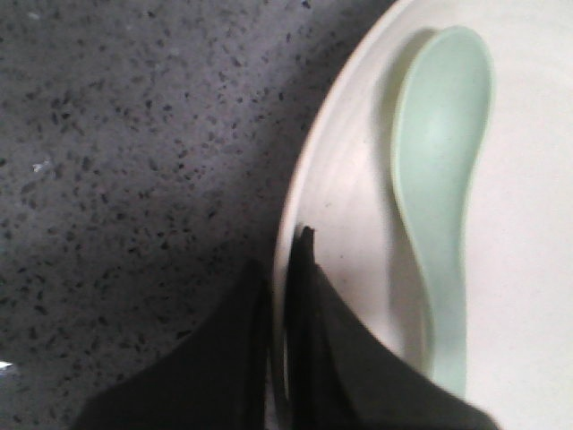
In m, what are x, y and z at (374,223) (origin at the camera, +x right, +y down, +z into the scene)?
(0.031, 0.010, 0.154)

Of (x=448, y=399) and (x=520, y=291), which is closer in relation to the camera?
(x=448, y=399)

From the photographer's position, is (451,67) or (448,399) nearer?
(448,399)

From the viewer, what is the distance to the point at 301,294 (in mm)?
106

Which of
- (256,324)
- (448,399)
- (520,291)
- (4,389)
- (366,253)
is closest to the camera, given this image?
(448,399)

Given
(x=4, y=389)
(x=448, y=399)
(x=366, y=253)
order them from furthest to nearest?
1. (x=366, y=253)
2. (x=4, y=389)
3. (x=448, y=399)

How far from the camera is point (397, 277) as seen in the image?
0.160m

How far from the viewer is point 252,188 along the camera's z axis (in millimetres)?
143

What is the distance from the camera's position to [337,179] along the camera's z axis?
14.6 cm

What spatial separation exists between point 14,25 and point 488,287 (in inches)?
7.27

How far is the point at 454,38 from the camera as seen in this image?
153mm

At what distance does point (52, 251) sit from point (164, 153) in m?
0.041

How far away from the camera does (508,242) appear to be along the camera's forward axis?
0.179m

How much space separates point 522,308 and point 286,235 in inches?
4.60

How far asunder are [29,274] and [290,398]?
78 millimetres

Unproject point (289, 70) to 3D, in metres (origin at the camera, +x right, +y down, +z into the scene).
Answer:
(0.001, -0.042, 0.147)

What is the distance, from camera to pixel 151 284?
13.2 centimetres

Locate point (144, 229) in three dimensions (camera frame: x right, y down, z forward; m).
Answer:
(-0.043, 0.010, 0.132)

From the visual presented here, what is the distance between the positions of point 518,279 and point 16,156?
0.184 m

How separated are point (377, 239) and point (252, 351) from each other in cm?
8.6

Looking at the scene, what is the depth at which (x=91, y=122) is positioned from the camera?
0.127 meters

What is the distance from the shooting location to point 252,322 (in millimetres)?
88

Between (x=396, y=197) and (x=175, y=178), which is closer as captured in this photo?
(x=175, y=178)
